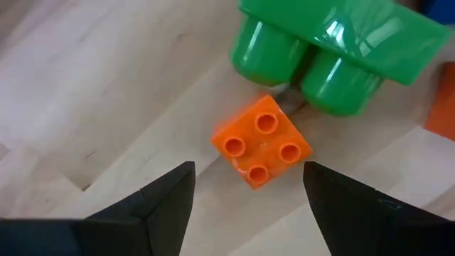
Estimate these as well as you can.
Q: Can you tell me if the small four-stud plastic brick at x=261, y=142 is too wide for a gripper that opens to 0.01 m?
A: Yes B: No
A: A: Yes
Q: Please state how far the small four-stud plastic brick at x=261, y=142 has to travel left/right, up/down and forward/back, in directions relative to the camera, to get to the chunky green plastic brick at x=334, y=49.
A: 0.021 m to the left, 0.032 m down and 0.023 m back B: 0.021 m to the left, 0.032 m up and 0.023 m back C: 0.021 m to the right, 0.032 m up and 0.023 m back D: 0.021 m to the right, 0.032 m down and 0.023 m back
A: C: 0.021 m to the right, 0.032 m up and 0.023 m back
